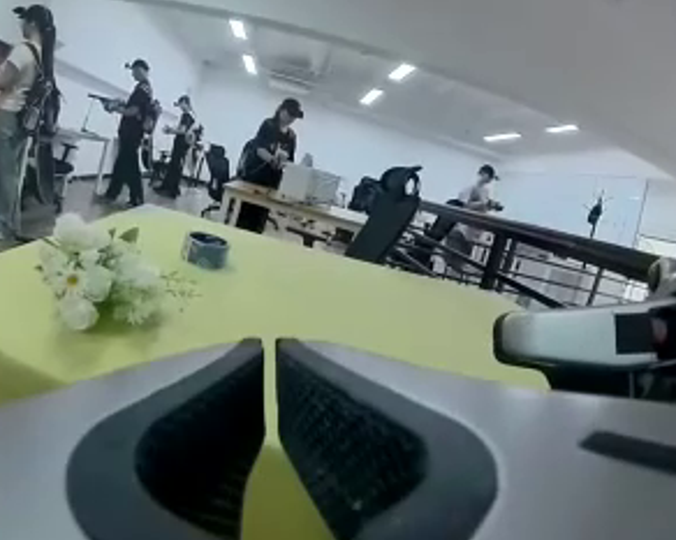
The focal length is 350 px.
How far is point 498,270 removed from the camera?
61.12 inches

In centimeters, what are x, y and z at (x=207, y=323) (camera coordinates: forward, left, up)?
(43.6, 16.3, -7.3)

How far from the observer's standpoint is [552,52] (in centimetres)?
272.2

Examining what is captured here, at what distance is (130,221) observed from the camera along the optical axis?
2.348 ft

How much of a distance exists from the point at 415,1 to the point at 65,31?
3.466 metres

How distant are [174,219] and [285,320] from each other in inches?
21.09

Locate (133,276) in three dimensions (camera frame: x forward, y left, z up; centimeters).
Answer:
(34.6, 22.0, -1.7)

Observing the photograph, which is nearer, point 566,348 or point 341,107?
point 566,348

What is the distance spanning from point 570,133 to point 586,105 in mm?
2504

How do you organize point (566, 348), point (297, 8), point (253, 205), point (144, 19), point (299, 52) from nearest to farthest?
point (566, 348), point (297, 8), point (253, 205), point (144, 19), point (299, 52)

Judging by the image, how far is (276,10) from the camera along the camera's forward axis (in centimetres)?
226.8

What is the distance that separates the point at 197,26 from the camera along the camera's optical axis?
4.123 metres

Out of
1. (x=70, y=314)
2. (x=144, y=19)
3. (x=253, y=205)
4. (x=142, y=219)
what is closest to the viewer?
(x=70, y=314)

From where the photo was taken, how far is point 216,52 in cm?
460.9

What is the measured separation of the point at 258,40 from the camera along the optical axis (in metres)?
4.494

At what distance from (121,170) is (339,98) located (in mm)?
3431

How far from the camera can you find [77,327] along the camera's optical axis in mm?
299

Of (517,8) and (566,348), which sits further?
(517,8)

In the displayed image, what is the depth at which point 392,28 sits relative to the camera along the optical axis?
2450 mm

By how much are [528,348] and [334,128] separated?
18.052ft

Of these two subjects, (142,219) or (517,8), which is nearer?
(142,219)

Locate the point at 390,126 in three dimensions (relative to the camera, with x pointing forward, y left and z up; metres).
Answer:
(5.205, -0.878, 2.193)

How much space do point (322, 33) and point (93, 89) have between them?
296.6cm
